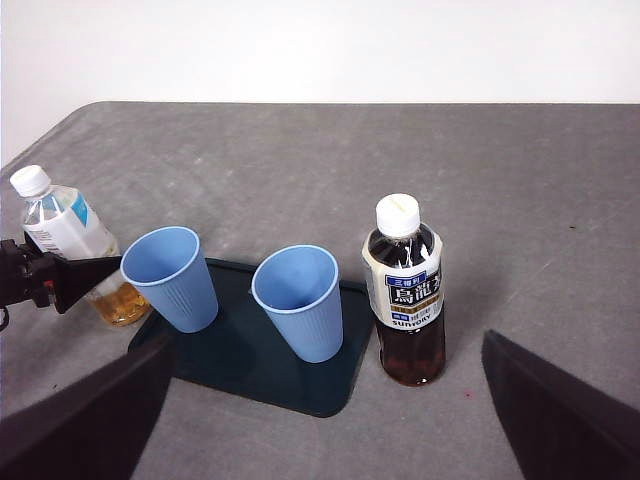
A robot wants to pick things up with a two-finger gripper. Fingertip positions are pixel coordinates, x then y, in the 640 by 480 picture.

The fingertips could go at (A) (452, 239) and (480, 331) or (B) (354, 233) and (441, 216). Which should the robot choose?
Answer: B

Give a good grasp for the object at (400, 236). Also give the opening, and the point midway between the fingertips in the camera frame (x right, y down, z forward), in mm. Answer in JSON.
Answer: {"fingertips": [[358, 247], [447, 243]], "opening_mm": 65, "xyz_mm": [55, 5, 334]}

